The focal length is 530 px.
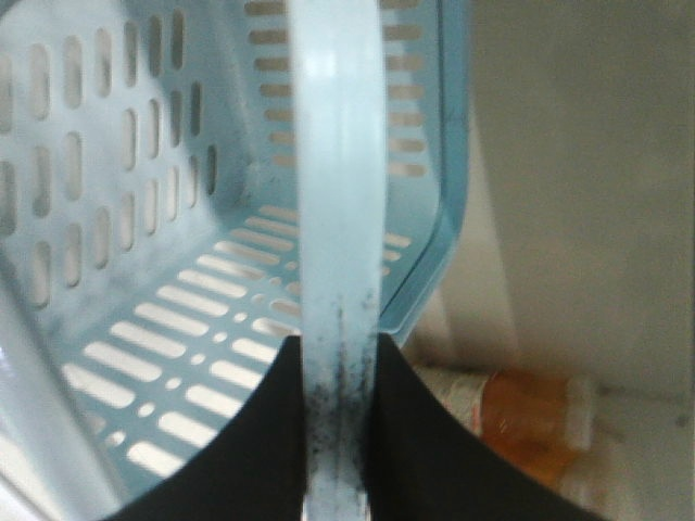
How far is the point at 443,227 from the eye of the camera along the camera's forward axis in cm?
30.8

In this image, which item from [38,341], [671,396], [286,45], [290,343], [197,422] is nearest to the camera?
[290,343]

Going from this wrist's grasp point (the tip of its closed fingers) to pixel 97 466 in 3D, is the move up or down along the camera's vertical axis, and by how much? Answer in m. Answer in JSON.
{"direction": "down", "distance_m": 0.032}

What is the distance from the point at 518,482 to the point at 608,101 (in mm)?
407

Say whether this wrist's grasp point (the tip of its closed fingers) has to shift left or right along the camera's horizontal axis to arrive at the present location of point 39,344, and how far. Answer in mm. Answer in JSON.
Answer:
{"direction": "left", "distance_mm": 73}

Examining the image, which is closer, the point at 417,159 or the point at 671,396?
the point at 417,159

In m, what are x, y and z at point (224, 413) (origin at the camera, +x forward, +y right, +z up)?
(0.248, -0.051, -0.080)

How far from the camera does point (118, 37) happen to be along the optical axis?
0.28 metres

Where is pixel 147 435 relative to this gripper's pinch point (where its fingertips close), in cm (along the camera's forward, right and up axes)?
(11.4, -8.1, -5.5)

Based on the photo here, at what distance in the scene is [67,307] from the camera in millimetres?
289

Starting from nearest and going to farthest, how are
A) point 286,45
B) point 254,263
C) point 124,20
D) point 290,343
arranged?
point 290,343, point 124,20, point 254,263, point 286,45

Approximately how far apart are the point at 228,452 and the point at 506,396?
50.5 centimetres

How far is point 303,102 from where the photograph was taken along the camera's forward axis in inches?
3.08

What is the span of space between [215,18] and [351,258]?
28.2cm

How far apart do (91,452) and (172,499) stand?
99 millimetres

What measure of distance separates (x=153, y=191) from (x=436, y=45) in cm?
18.1

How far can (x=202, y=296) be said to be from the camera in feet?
1.05

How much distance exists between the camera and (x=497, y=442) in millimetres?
509

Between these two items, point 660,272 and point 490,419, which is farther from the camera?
point 490,419

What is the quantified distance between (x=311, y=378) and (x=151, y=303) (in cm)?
24.0

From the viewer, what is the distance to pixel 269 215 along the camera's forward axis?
348 millimetres

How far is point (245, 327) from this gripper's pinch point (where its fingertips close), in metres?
0.19

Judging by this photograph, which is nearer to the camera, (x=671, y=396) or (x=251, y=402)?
(x=251, y=402)

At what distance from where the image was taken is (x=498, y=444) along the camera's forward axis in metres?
0.51

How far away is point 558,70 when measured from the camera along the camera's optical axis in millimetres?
414

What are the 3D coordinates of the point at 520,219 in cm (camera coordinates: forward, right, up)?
(50.6, 17.5, 1.7)

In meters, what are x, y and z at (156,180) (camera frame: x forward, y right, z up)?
(0.322, -0.106, 0.034)
